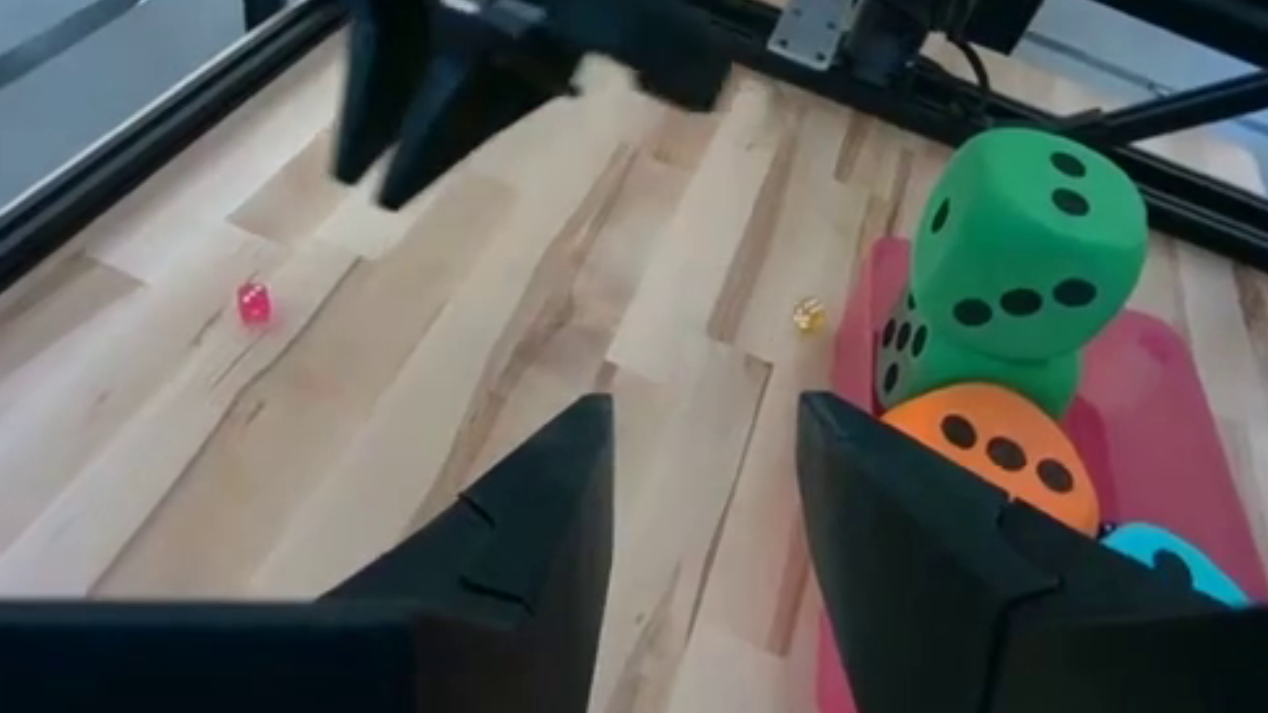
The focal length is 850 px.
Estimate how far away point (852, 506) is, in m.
0.085
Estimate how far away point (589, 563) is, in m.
0.082
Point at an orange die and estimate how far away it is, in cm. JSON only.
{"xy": [972, 422], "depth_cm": 37.0}
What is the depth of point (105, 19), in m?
1.855
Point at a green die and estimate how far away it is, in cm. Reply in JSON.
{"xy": [1029, 245], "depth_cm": 34.2}
